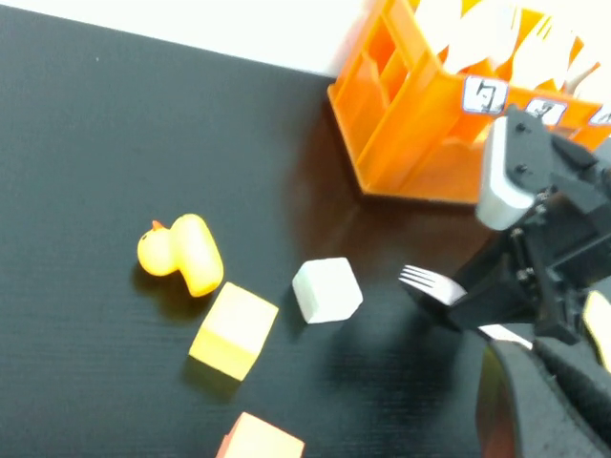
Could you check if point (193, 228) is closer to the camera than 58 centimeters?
Yes.
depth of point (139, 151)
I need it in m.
About 0.44 meters.
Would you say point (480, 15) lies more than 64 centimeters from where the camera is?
No.
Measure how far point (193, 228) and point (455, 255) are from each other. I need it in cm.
About 25 centimeters.
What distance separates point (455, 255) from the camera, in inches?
About 20 inches.
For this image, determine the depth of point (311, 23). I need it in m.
About 0.55 meters.
